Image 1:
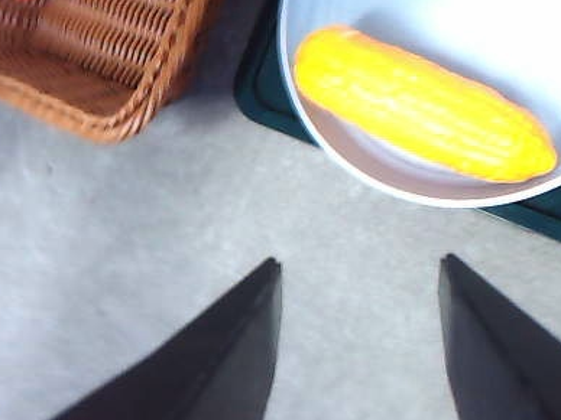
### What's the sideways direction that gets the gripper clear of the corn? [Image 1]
Left.

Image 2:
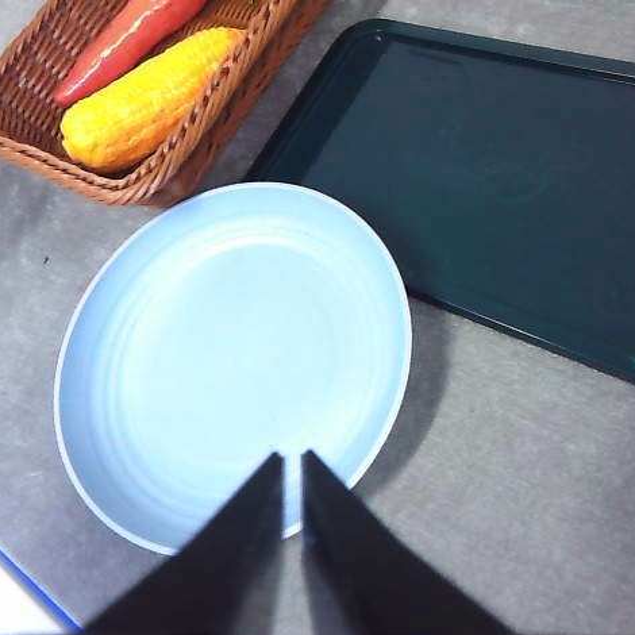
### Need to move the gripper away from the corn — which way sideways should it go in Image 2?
Right.

